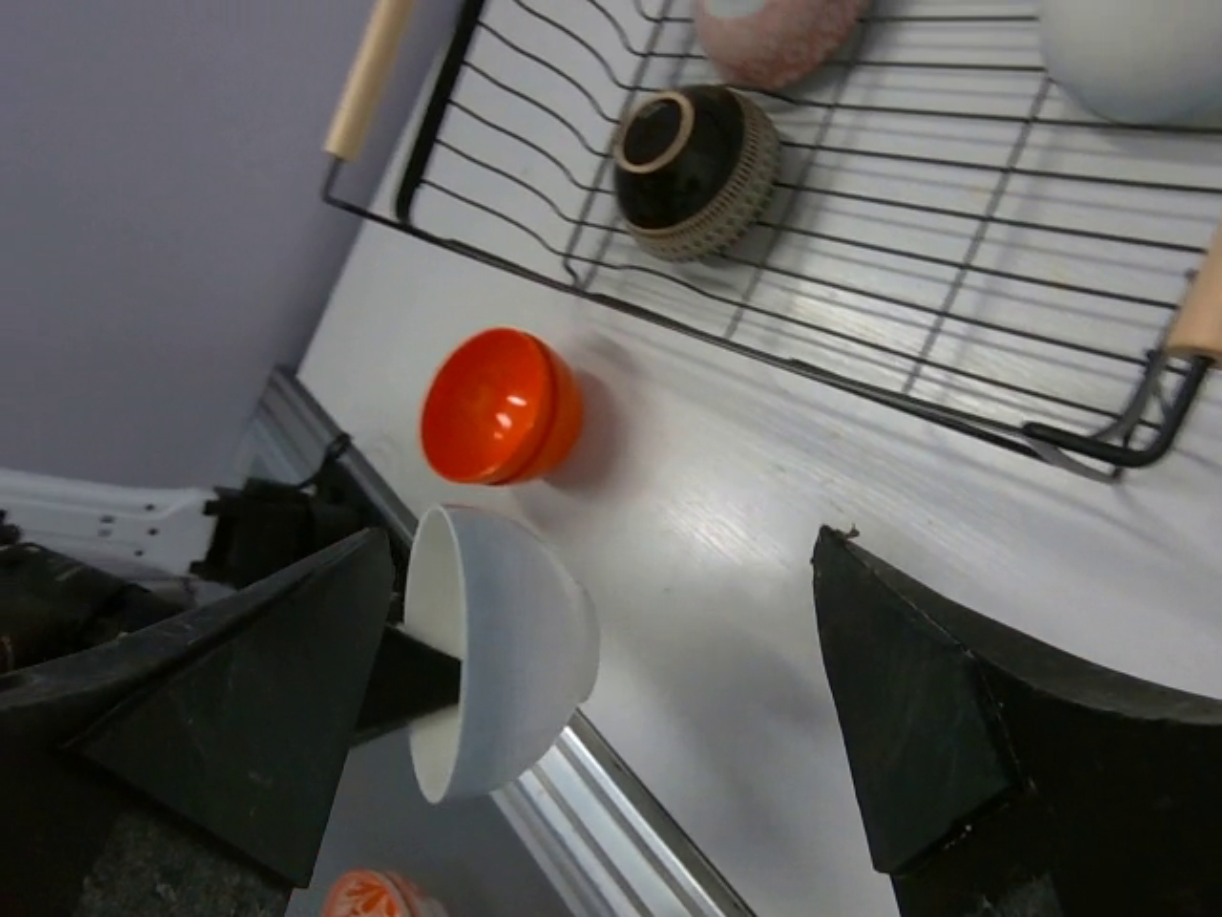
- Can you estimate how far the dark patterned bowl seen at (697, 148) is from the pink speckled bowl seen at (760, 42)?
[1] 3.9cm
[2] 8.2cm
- 2
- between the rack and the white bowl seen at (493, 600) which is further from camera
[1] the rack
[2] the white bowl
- 1
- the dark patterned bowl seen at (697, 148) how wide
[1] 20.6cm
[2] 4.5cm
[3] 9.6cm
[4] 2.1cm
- 3
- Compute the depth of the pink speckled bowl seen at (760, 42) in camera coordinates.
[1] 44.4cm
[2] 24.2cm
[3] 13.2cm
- 1
